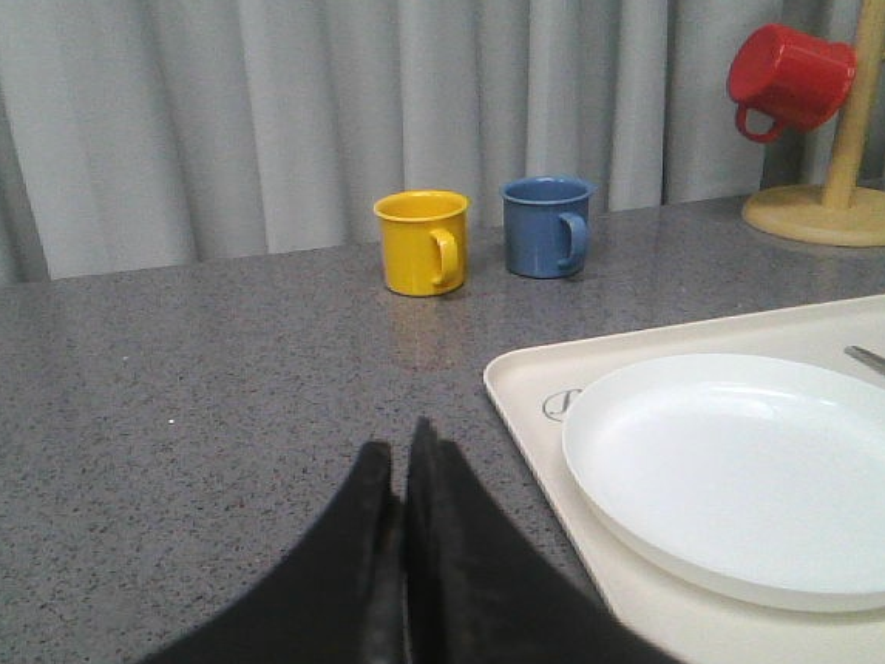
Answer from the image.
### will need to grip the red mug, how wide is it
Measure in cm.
approx. 9 cm

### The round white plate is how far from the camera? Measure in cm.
approx. 38 cm

